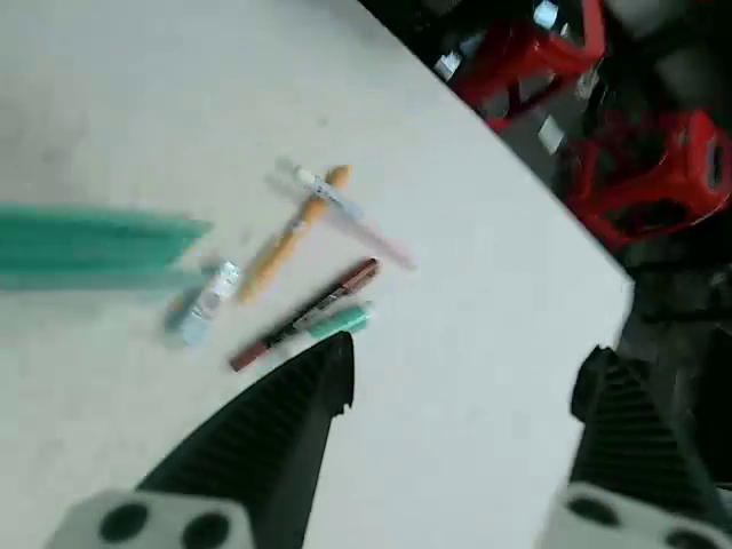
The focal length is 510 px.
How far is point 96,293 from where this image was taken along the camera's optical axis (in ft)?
1.041

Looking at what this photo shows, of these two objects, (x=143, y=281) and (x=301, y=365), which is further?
(x=143, y=281)

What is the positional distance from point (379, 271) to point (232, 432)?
35.3cm

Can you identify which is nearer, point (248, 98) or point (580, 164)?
point (248, 98)

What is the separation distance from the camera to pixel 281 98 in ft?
1.309

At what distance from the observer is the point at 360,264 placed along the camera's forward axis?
1.420 feet

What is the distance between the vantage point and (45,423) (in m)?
0.292

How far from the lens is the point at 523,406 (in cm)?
52.6

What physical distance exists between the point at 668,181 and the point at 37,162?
184.6 centimetres

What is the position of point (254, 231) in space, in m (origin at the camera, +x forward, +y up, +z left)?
(0.371, 0.031, 0.091)

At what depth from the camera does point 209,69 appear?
37.1cm

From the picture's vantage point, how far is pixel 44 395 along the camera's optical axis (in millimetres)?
293

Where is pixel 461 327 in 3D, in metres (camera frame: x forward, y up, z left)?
(0.500, -0.051, -0.079)

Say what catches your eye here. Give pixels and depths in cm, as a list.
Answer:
- thin white-and-pink pen [349,217]: 42.3 cm

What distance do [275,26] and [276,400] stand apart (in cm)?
37.7

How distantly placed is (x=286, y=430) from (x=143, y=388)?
0.876ft

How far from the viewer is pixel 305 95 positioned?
1.351 ft

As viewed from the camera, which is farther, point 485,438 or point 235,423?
point 485,438
